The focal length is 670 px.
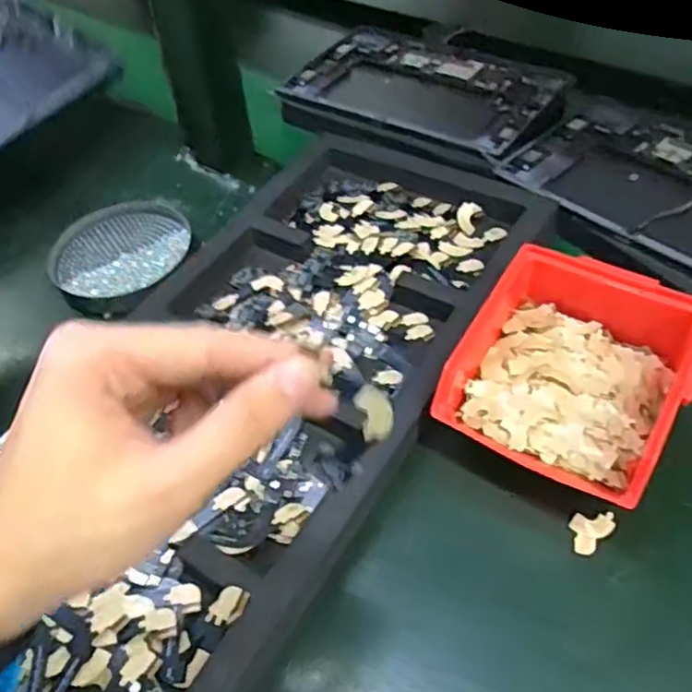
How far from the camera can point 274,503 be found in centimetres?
39.3

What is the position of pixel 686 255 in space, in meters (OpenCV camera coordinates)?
(0.247, -0.066, 0.485)

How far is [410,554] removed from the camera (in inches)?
15.12

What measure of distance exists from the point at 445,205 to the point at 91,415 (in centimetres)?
38.5

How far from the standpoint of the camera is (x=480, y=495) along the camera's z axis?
39.6 centimetres

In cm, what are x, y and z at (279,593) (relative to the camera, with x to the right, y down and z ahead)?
(-3.4, 12.6, 34.1)

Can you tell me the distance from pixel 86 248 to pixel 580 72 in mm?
503

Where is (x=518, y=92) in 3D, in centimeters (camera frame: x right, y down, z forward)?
(16.7, -24.6, 64.9)

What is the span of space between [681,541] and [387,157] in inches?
14.86

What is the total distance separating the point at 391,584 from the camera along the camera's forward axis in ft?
1.236

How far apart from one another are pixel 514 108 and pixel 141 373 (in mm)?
518

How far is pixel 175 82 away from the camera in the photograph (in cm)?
56.8

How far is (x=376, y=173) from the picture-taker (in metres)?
0.575

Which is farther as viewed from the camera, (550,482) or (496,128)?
(496,128)

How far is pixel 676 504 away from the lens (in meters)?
0.404

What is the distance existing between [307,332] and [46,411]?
25.9 cm

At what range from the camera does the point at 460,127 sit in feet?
2.011

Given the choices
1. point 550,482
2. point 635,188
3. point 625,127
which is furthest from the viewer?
point 625,127

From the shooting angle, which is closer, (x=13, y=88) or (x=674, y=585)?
(x=674, y=585)

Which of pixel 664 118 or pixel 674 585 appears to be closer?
pixel 674 585

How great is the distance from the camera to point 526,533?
0.382m

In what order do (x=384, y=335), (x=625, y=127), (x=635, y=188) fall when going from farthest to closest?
(x=625, y=127) → (x=635, y=188) → (x=384, y=335)

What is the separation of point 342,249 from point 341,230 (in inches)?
0.83
